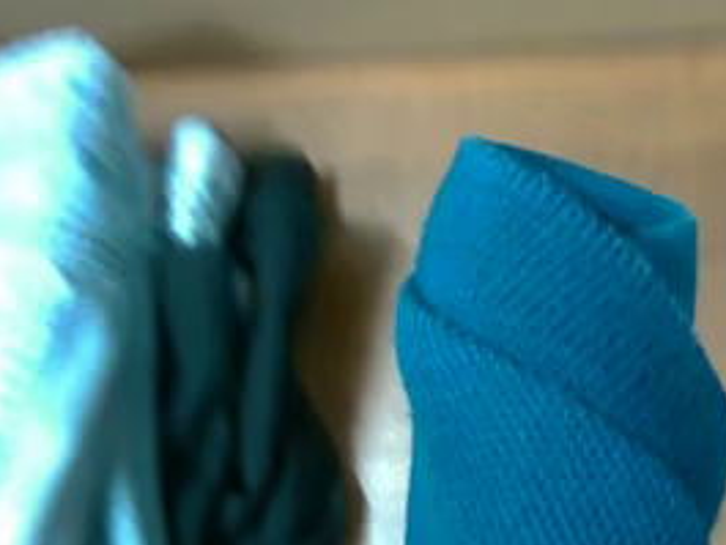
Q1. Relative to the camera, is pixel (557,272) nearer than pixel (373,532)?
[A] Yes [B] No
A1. [A]

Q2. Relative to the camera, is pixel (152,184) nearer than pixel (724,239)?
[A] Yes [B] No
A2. [B]

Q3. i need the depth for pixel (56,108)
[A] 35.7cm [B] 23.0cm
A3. [A]

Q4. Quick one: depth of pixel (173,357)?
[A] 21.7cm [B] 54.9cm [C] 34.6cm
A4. [C]

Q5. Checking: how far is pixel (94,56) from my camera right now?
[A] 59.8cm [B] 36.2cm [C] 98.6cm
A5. [B]

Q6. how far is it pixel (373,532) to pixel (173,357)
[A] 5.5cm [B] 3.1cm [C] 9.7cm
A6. [C]

